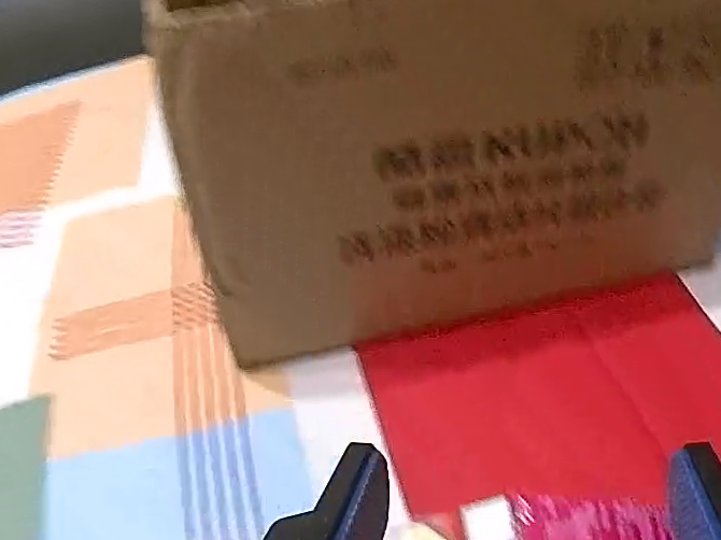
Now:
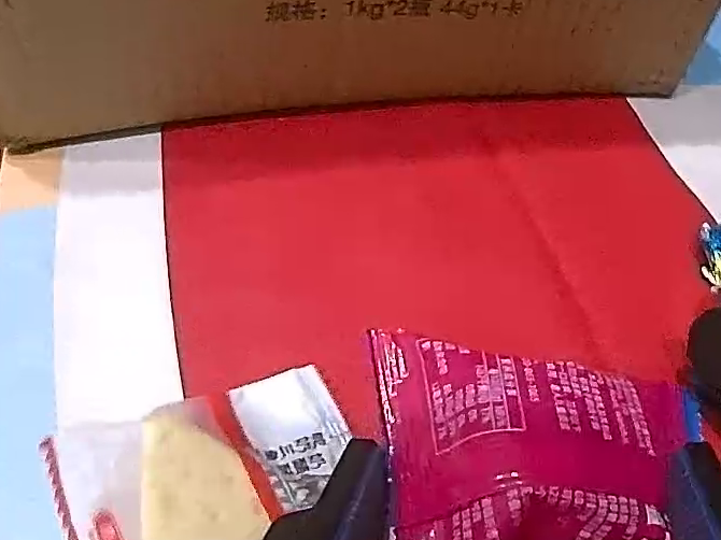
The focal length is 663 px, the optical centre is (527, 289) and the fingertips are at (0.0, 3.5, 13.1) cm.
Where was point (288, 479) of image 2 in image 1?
out of view
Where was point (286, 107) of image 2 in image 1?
[440, 322]
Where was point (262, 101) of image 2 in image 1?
[423, 321]
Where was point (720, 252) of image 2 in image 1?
out of view
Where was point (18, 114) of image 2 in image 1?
[253, 345]
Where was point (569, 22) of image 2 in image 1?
[626, 238]
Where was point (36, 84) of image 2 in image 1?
[267, 328]
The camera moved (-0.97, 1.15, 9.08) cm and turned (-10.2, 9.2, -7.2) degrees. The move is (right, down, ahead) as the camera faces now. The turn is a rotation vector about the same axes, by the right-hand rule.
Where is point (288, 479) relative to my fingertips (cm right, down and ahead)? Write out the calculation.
Same point in image 1: out of view, so can't triangulate
Depth by eye ≈ 11.6 cm
Right of the camera ≈ -4.5 cm
Down from the camera ≈ 3.6 cm
Offset = (right, down, depth) - fingertips = (-4.5, 3.6, 11.6) - (0.0, 3.5, 13.1) = (-4.5, 0.1, -1.5) cm
Is that point where the fingertips would close? maybe
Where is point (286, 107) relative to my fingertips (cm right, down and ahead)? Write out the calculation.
Same point in image 1: (440, 322)
Lens distortion: too large to triangulate
Depth by eye ≈ 18.1 cm
Right of the camera ≈ -7.1 cm
Down from the camera ≈ -5.4 cm
Offset = (right, down, depth) - fingertips = (-7.1, -5.4, 18.1) - (0.0, 3.5, 13.1) = (-7.1, -8.9, 5.0) cm
Is that point where the fingertips would close? no
